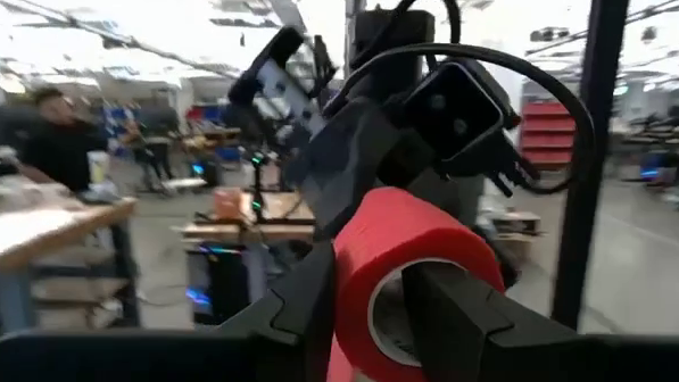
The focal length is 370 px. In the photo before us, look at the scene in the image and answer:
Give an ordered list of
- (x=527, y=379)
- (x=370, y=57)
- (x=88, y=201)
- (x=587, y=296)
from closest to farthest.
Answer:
(x=527, y=379), (x=370, y=57), (x=88, y=201), (x=587, y=296)

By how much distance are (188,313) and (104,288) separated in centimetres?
110.8

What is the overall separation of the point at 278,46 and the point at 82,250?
172.3cm

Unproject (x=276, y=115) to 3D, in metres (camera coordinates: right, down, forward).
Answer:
(-0.036, -0.043, 0.210)

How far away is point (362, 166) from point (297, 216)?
201.8 centimetres

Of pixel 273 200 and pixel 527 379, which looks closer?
pixel 527 379

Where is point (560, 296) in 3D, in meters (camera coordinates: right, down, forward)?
(0.337, 0.161, 0.561)

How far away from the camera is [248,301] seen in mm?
2285

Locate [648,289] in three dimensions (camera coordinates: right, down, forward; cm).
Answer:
(241.0, 76.7, 286.8)

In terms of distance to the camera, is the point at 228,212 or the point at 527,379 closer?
the point at 527,379

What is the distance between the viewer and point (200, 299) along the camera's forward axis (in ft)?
7.91

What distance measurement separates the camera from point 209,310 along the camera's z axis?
2.41 meters

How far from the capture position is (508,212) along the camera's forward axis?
3551 mm

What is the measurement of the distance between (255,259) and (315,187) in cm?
207.0

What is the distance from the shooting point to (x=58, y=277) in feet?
5.11

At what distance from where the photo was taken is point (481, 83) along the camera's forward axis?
196 millimetres

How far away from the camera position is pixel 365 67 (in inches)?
9.91

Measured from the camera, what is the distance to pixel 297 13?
454.4cm

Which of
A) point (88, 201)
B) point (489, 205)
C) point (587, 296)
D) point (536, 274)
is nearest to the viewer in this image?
point (88, 201)

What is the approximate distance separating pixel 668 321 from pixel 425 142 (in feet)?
10.62

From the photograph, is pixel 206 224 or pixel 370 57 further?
pixel 206 224

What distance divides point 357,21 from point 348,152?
124 millimetres

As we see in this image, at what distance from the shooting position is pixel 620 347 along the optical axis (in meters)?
0.04
